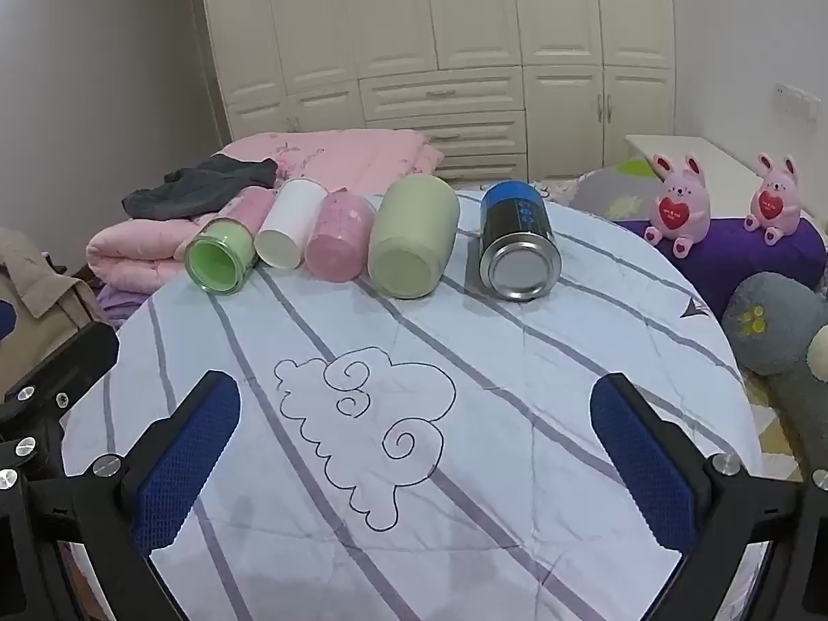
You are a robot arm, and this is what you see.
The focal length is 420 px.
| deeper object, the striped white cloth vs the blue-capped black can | The blue-capped black can |
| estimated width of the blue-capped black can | 57 mm |
